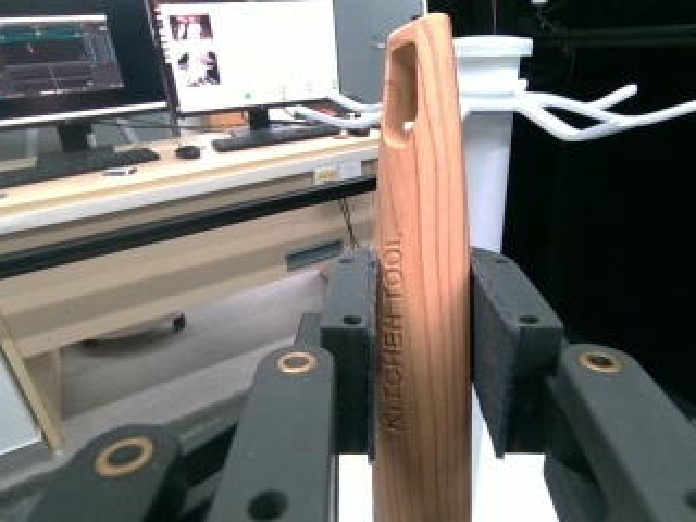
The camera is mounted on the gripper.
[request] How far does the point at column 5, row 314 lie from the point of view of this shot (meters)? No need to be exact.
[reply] 1.2
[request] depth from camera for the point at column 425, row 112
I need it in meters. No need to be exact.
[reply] 0.1
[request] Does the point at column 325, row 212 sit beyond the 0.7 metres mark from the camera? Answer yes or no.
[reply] Yes.
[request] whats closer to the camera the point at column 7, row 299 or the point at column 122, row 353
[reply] point at column 7, row 299
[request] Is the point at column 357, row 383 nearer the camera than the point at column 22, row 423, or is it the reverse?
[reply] point at column 357, row 383
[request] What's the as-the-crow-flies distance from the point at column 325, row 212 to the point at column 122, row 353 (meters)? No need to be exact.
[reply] 1.0
